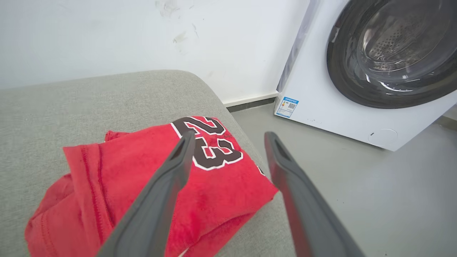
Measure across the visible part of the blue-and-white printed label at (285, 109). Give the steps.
True span ≈ 9.3 cm
Edge pixels: (283, 116), (291, 99)
Span in pixels = sqrt((291 - 283)^2 + (116 - 99)^2) = 19 px
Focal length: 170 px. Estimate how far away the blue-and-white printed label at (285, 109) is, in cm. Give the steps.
Depth = focal length * true span / span in pixels = 170 * 9.3 / 19 = 83.2 cm
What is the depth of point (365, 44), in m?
0.577
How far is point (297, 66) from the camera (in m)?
0.708
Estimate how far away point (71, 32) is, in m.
0.416
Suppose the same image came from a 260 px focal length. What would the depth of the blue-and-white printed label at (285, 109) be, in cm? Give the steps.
Depth = focal length * true span / span in pixels = 260 * 9.3 / 19 = 127.3 cm
